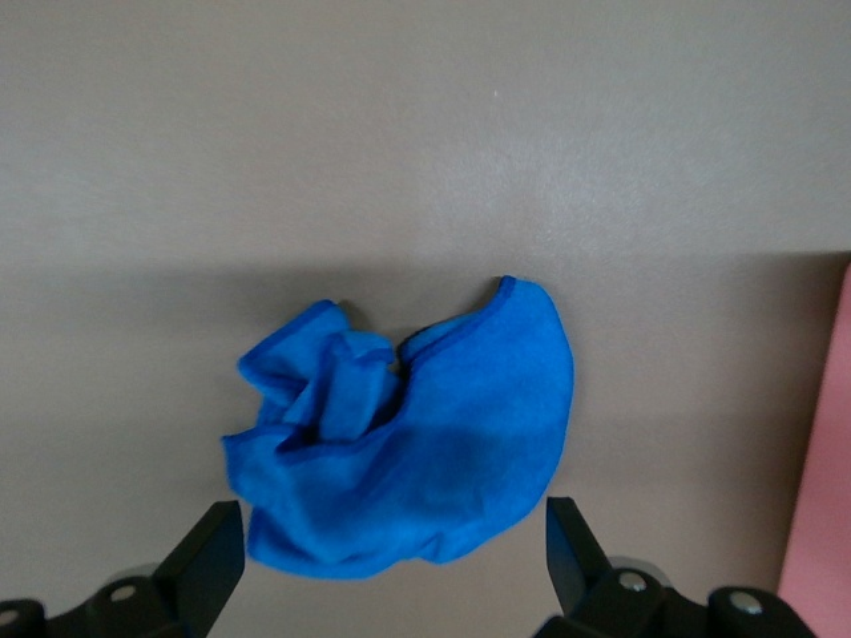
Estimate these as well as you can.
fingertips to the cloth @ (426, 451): 0.06 metres
